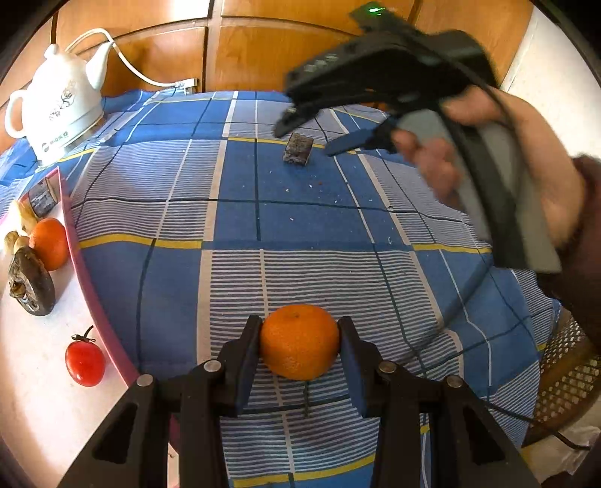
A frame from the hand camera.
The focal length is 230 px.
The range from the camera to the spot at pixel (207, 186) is 18.7 centimeters.
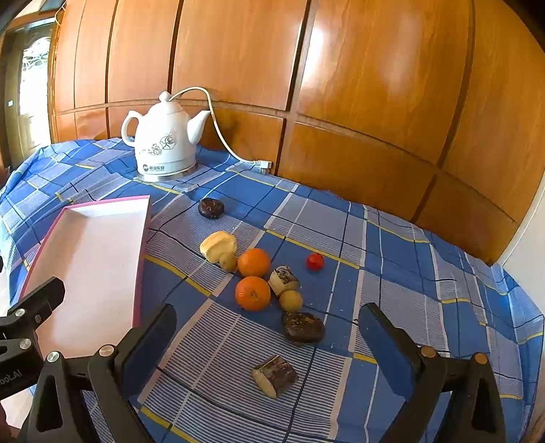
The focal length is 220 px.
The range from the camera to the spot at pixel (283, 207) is 43.6 centimeters.
